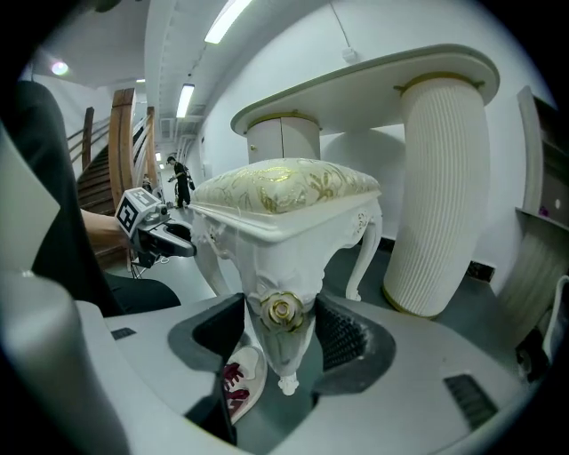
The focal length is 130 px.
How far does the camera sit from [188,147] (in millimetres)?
4135

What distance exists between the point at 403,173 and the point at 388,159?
117 mm

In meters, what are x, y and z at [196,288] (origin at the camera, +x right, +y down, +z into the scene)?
(-0.411, 0.286, 0.532)

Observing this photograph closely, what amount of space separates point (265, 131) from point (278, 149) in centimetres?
11.0

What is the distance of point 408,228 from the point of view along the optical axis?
1.129 ft

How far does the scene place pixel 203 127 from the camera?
2684mm

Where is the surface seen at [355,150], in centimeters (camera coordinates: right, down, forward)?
(45.0, -48.5, 72.2)

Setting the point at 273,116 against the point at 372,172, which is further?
the point at 372,172

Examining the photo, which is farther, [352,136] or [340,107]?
[352,136]

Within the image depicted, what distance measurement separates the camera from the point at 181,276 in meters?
0.607

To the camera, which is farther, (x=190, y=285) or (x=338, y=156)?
(x=338, y=156)

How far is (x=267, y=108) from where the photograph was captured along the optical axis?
444mm

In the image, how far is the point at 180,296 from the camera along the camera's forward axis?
47.9cm

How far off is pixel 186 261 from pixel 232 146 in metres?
1.790

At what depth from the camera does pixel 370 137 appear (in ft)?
2.058

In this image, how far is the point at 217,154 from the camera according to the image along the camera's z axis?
89.74 inches

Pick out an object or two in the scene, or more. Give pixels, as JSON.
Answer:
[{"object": "white desk", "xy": [356, 90]}]

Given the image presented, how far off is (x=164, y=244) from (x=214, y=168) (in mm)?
2962
